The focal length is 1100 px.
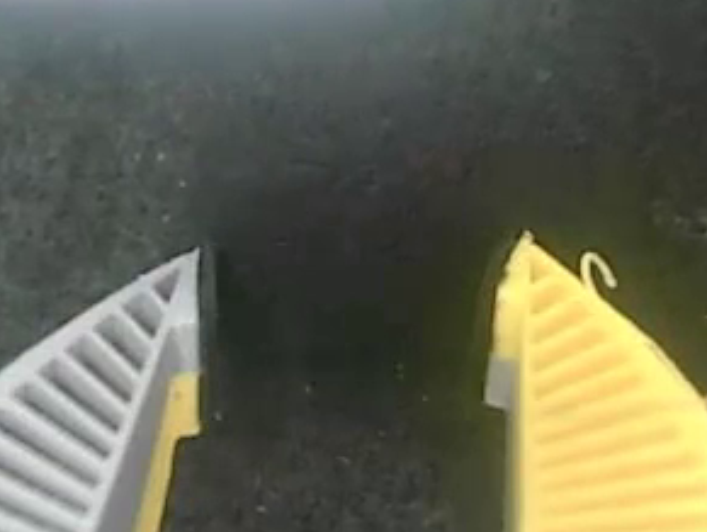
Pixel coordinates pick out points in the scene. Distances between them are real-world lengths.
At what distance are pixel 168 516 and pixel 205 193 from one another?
41 mm

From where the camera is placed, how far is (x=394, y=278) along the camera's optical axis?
0.125m

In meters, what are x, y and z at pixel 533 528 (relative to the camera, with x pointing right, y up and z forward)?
(0.013, -0.019, 0.085)

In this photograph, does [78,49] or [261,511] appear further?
[261,511]

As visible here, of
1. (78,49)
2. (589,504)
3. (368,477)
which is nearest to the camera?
(589,504)

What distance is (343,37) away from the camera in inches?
4.46

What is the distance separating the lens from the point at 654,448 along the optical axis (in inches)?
3.57

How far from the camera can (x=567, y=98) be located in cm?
11.8

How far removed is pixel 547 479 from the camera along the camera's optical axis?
0.089 m

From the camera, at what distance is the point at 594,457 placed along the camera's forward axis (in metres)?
0.091

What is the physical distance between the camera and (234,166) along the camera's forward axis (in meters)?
0.118

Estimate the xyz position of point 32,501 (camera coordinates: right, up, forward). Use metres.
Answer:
(-0.026, -0.019, 0.092)

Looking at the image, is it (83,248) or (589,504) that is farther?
(83,248)

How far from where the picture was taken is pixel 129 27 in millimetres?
111

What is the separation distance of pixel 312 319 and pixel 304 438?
0.050 feet

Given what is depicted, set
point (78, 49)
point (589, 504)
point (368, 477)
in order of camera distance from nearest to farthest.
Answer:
point (589, 504)
point (78, 49)
point (368, 477)

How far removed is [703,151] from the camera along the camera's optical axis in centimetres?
12.3

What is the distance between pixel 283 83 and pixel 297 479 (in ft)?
0.158

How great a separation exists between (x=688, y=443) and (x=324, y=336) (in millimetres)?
47

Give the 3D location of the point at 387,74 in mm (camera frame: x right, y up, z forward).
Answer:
(4, 20, 115)

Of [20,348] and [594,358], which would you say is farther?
[20,348]
